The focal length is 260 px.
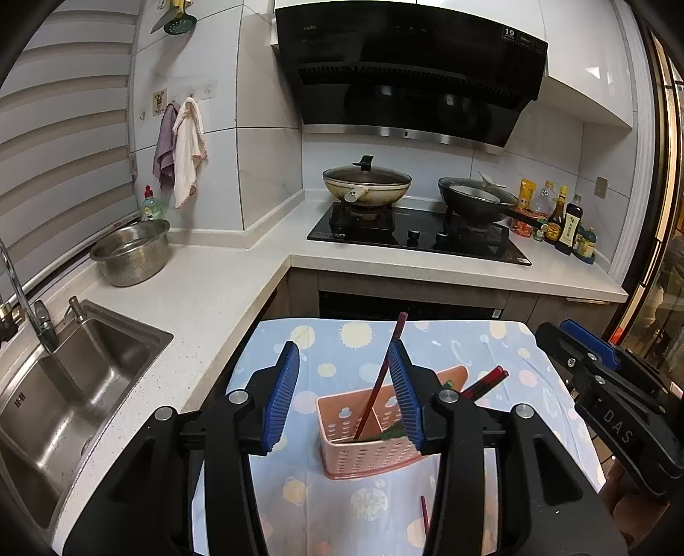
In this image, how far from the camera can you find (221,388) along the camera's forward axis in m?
0.420

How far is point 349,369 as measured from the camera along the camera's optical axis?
45.7cm

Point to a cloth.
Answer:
(342, 338)

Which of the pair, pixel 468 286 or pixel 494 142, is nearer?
pixel 468 286

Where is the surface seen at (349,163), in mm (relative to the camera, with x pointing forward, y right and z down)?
(1124, 32, -522)

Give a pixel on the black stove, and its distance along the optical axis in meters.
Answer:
(419,235), 0.857 meters

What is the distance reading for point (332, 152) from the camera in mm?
1109

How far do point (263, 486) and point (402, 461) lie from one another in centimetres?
19.2

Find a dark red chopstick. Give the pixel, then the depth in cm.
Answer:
(381, 381), 25.9 cm

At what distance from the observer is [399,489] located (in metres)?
0.267

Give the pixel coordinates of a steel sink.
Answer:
(77,385)

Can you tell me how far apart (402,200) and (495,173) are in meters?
0.479

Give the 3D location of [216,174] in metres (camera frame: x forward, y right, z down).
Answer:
(0.641, -0.357, -0.290)

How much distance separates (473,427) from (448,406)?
0.012 meters

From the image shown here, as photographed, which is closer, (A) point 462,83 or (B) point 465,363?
(B) point 465,363

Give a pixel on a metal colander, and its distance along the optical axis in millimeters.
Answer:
(133, 252), 514 millimeters

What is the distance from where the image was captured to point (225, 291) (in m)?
0.554

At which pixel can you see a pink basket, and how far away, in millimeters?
(368, 449), 225 millimeters

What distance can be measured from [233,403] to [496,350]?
57.9 centimetres

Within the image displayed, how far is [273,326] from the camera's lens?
0.536 metres

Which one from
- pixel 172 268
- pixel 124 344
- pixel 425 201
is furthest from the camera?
pixel 425 201

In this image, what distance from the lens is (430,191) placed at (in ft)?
3.688

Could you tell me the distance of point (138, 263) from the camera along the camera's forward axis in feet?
1.770
